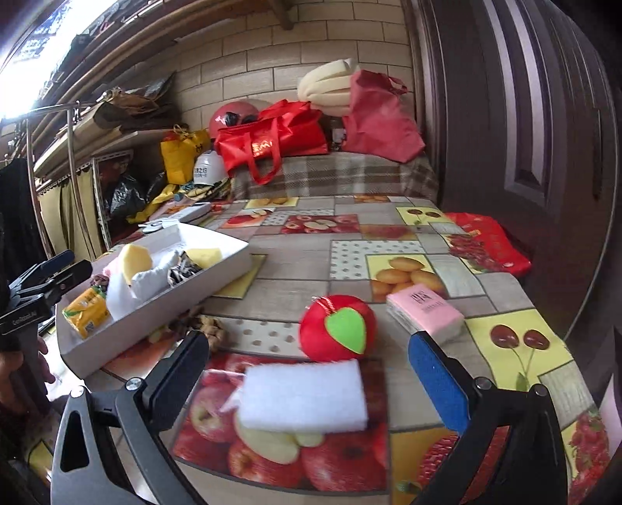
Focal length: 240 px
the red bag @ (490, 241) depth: 55.7 cm
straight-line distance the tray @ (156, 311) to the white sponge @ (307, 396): 19.1 cm
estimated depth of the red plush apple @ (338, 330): 16.9 cm
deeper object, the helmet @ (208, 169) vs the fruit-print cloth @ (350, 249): the helmet
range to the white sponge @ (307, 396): 14.6 cm
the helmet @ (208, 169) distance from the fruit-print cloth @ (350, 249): 80.5 cm
